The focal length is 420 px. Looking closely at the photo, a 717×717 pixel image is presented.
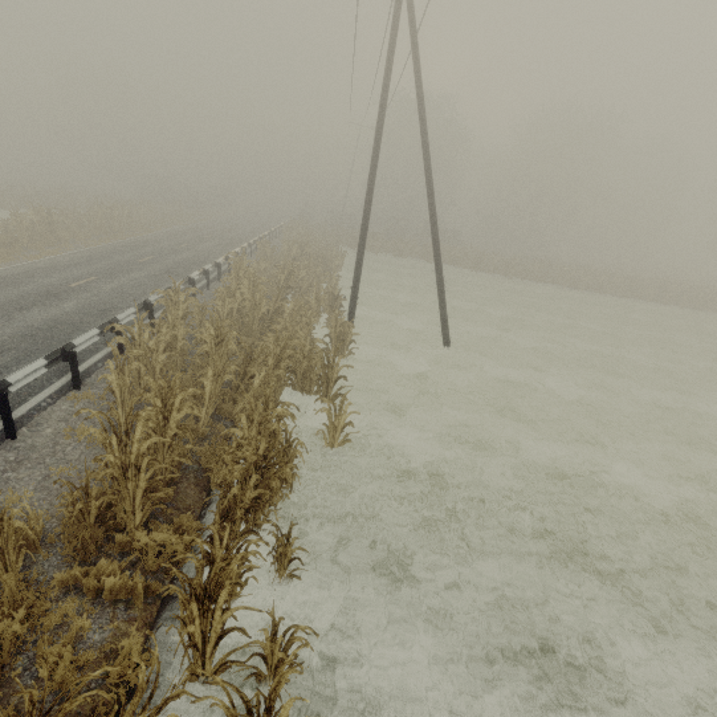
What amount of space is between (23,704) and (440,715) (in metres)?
4.13

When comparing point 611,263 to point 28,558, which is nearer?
point 28,558

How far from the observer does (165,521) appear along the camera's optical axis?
6035 millimetres

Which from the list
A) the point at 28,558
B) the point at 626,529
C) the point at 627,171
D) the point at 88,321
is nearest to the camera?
the point at 28,558

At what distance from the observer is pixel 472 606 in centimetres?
595

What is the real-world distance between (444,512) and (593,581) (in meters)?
2.57

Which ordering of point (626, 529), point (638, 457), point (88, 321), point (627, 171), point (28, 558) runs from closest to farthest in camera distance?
point (28, 558) → point (626, 529) → point (638, 457) → point (88, 321) → point (627, 171)

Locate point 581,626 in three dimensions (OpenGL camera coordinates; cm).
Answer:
(320, -385, -590)

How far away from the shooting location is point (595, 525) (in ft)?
26.5

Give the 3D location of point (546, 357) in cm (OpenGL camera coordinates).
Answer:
(802, 1, -1807)

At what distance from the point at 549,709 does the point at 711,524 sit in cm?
644

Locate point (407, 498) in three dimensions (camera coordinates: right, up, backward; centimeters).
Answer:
(94, -271, -800)

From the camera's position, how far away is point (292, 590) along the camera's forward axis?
5748 millimetres

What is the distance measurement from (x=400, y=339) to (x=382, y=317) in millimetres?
3694

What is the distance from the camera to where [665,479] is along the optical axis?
10.1 metres

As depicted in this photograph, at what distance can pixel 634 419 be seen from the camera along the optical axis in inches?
517

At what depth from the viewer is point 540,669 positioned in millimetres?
5203

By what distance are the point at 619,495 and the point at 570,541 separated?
8.21ft

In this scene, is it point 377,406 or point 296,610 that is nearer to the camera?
point 296,610

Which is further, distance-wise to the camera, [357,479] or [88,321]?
[88,321]
